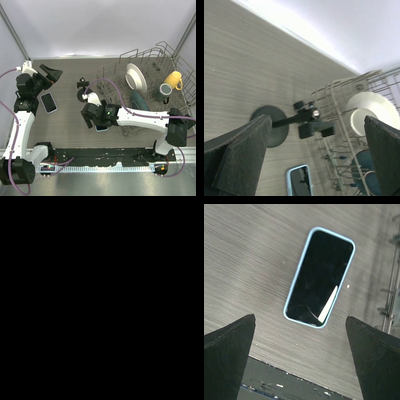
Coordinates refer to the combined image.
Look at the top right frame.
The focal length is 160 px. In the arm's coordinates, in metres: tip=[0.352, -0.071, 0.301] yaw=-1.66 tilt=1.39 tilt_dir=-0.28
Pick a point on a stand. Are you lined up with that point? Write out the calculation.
Stand: at (277, 123)
Spot straight below the gripper: (218, 149)
Gap right in the image ≈ 0.105 m
Gap up in the image ≈ 0.068 m
Image right, in the arm's axes = (cos(yaw), sin(yaw)) = (cos(-1.66), sin(-1.66)) = (-0.089, -0.996)
Image up, in the arm's axes = (-sin(yaw), cos(yaw)) = (0.996, -0.089)
Move = gap right · image right + gap up · image up = 0.105 · (-0.089, -0.996) + 0.068 · (0.996, -0.089) = (0.058, -0.111) m
Target = tip + move = (0.352, -0.071) + (0.058, -0.111) = (0.410, -0.182) m
Distance to move = √(0.058² + (-0.111)²) = 0.125 m
Lined up (within 0.02 m)? 0.125 ≥ 0.02, so no
